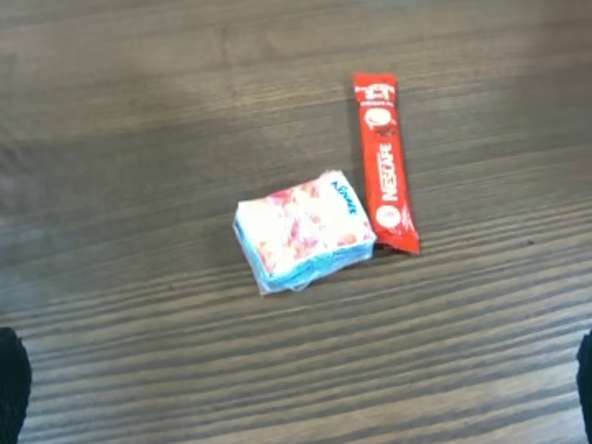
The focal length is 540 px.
Q1. I'd like to know which is nearer the camera: the red-and-white packet near x=375, y=84 or the package near x=301, y=229.
A1. The package.

Q2. Ignore everything else; how wide is the package near x=301, y=229 (millimetres)?
A2. Around 71 mm.

